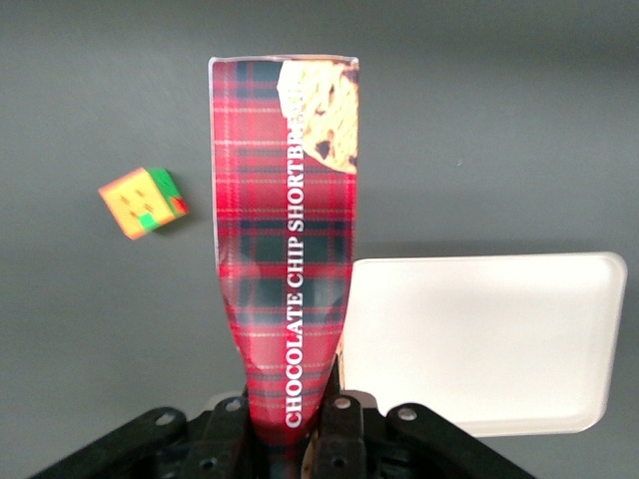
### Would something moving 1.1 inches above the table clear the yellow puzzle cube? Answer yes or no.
No

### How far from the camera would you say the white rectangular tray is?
The distance between the lens and the white rectangular tray is 21.0 inches.

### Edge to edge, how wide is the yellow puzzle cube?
The width across the yellow puzzle cube works out to 2.9 inches.

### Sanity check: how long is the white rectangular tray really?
In the real world, the longest dimension of the white rectangular tray is about 15.0 inches.

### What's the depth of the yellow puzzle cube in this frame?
In camera coordinates, the yellow puzzle cube has a depth of 16.5 inches.

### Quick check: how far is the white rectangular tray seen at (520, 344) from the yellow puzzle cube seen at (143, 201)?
The direct distance between the white rectangular tray seen at (520, 344) and the yellow puzzle cube seen at (143, 201) works out to 20.4 inches.

